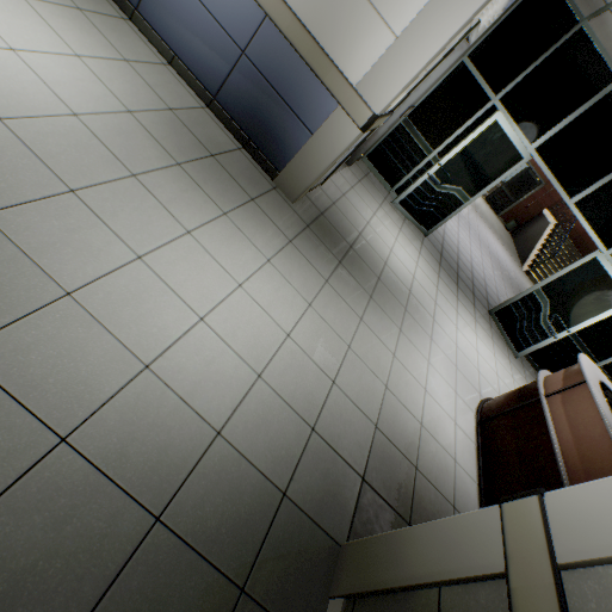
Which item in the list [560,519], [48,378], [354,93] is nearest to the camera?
[560,519]

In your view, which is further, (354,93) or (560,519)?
(354,93)

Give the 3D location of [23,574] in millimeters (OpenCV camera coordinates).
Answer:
(-922, 879, 1217)

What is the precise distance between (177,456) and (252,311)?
115 centimetres

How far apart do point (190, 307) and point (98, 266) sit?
528 millimetres

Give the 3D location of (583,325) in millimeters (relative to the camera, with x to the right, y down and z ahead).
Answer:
(4594, 329, 6209)

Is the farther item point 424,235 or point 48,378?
point 424,235

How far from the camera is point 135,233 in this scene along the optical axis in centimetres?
235

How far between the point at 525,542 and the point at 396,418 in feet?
5.97

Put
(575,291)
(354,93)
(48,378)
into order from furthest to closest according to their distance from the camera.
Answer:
(575,291) > (354,93) > (48,378)

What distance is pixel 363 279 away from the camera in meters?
4.22

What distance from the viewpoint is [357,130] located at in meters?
3.51

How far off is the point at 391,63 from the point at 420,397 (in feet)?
9.62

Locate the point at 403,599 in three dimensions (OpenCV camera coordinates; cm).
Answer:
(43, 129, 160)

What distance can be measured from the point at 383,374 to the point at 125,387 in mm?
2276

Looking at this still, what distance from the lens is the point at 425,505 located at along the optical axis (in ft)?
9.24

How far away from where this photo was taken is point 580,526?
130 cm

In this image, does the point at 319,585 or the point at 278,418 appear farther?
the point at 278,418

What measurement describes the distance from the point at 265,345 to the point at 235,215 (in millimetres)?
1218

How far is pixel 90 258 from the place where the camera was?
2.05 metres

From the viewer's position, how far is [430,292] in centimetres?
554

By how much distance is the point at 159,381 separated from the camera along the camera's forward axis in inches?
75.6

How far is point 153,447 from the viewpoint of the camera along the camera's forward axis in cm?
172
